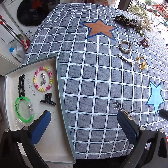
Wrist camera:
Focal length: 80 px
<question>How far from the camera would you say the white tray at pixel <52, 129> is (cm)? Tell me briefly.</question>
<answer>18.2 cm or so.</answer>
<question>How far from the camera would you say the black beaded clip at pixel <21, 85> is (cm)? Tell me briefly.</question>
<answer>19.7 cm or so.</answer>
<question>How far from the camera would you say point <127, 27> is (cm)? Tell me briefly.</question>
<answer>27.3 cm or so.</answer>
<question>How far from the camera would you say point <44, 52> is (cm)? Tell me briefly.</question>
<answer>23.6 cm or so.</answer>
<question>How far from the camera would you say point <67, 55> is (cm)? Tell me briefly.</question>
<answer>22.9 cm or so.</answer>
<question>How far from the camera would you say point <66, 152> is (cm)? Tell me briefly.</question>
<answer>16.7 cm or so.</answer>
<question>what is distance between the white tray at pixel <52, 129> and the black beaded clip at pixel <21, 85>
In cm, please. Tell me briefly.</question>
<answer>~16.5 cm</answer>
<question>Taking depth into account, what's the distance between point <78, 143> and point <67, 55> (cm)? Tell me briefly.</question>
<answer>Roughly 25.9 cm in a straight line.</answer>
